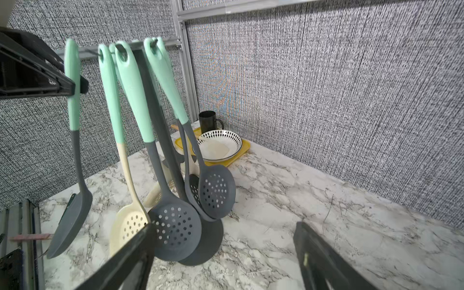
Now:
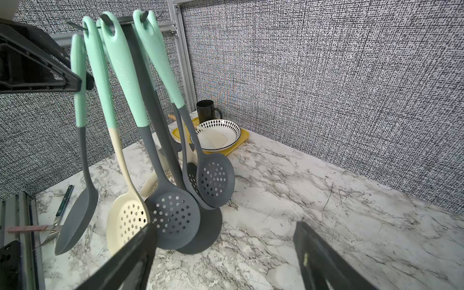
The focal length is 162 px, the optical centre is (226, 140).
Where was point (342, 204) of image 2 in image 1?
[342, 217]
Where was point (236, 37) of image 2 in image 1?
[238, 52]
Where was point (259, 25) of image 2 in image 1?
[260, 42]
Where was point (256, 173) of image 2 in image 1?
[257, 184]
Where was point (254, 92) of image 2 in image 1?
[255, 104]
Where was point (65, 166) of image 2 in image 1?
[69, 174]
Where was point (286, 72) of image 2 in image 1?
[286, 86]
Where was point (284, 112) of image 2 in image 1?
[285, 124]
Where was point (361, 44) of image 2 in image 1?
[357, 61]
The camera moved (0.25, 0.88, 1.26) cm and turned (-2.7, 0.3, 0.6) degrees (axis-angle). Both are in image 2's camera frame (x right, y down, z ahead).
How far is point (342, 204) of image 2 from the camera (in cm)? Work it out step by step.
Match in image 1: (342, 217)
Lens distortion: small, but non-square pixels can throw off triangulation
Depth by eye ~ 43.0 cm
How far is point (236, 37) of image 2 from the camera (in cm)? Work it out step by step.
Match in image 1: (238, 52)
Lens distortion: small, but non-square pixels can throw off triangulation
Depth by eye ~ 61.6 cm
